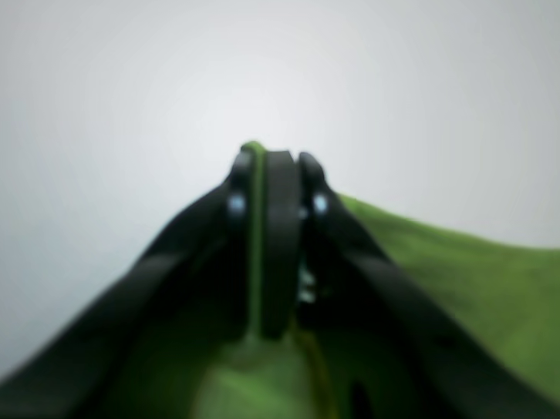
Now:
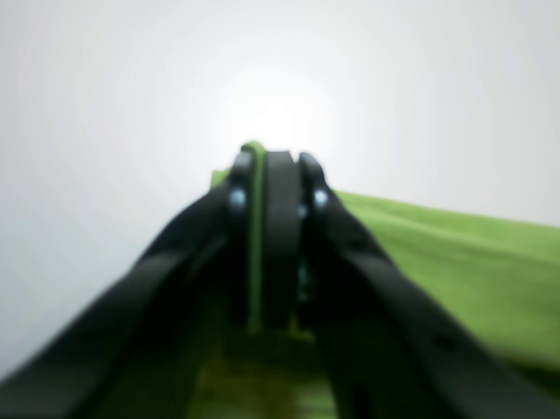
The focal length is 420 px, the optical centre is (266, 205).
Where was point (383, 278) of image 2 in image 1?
on the gripper
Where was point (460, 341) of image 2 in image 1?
on the gripper
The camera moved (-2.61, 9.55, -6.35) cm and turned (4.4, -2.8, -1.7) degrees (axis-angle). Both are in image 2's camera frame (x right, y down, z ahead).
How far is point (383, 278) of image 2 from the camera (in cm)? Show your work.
Match in image 1: it moves with the camera, so can't triangulate
Estimated depth: about 7.7 cm
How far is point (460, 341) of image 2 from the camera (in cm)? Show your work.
Match in image 1: it moves with the camera, so can't triangulate
Estimated depth: about 6.2 cm
